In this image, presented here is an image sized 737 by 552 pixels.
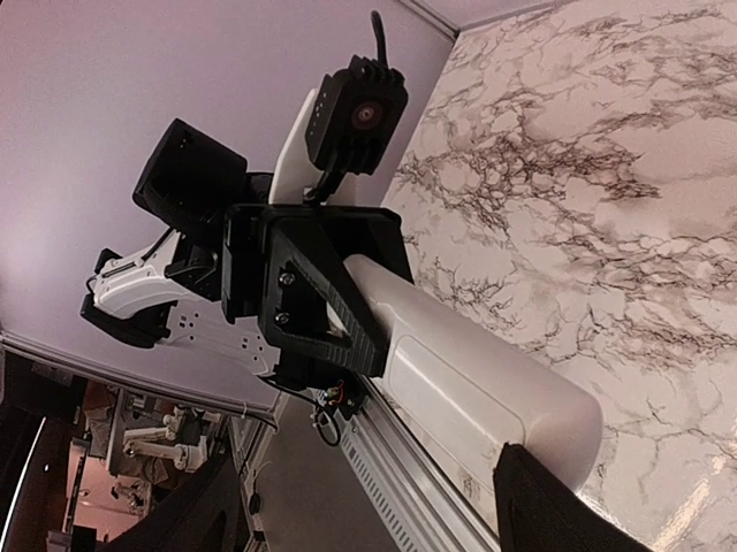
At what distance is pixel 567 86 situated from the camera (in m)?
0.449

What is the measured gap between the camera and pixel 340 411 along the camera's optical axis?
66.0 cm

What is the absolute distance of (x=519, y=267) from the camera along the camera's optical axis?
44.6 centimetres

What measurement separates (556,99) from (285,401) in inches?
32.41

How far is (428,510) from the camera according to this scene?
428mm

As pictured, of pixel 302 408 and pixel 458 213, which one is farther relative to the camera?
pixel 302 408

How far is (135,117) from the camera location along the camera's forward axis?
0.637 meters

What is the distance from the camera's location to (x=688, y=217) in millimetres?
276

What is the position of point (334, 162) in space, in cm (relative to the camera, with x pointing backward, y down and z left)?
(-18.1, -5.2, 1.2)

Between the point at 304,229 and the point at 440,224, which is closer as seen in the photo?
the point at 304,229

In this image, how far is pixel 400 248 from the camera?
207 millimetres

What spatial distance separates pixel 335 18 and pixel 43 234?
0.750 m

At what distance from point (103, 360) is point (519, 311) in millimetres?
819

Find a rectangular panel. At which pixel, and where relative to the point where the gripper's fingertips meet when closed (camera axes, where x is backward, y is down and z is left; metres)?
(449,384), offset (-0.021, -0.017, -0.025)

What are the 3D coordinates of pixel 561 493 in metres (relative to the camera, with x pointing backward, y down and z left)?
(-0.066, 0.045, -0.042)

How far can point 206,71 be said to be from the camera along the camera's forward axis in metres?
0.664

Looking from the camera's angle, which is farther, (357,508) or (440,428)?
(357,508)

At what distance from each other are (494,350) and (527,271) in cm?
35.6
